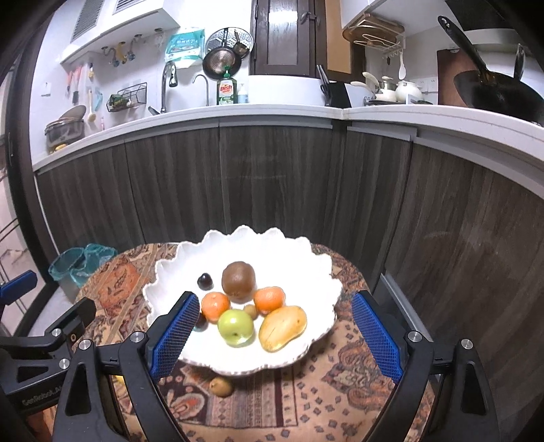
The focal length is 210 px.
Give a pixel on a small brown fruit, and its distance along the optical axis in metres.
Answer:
(221, 386), 0.185 metres

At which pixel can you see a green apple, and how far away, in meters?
(235,327), 0.238 meters

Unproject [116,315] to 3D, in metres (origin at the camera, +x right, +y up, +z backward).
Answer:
(-0.275, -0.141, -0.266)

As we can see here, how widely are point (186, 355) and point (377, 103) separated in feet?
4.339

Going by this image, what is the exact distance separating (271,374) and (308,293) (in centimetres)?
13.8

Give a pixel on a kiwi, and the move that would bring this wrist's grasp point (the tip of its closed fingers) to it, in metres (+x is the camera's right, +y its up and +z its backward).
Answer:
[238,282], offset (-0.056, -0.036, -0.178)

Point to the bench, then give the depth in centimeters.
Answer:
(340, 384), 20.0 centimeters

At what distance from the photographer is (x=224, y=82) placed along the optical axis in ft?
2.920

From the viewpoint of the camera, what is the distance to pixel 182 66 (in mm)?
816

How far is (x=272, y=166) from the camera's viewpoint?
28.37 inches

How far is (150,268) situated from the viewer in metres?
0.386

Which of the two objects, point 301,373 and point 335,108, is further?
point 335,108

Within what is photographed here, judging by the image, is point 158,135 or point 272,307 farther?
point 158,135

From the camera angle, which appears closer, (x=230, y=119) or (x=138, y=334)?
(x=138, y=334)

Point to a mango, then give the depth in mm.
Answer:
[283,328], 243 mm

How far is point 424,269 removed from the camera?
324mm

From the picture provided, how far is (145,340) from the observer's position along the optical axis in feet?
0.213

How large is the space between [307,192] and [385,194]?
361 millimetres

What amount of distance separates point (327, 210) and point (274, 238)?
486mm

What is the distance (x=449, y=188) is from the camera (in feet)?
0.822

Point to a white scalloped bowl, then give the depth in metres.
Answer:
(306, 265), 0.347 metres

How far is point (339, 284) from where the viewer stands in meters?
0.266

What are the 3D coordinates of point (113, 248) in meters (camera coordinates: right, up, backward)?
(-0.810, -0.074, -0.818)
